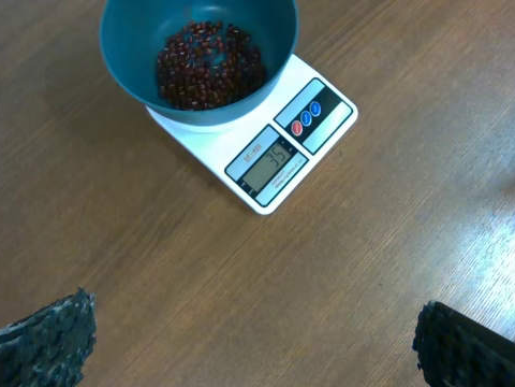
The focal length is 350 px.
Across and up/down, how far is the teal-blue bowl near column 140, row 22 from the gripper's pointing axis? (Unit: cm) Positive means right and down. (-12, -7)
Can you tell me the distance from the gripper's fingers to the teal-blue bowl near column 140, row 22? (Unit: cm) 33
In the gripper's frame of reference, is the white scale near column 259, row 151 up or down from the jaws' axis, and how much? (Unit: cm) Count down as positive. 4
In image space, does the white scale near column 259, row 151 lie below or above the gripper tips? above
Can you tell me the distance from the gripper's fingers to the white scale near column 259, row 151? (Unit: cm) 27
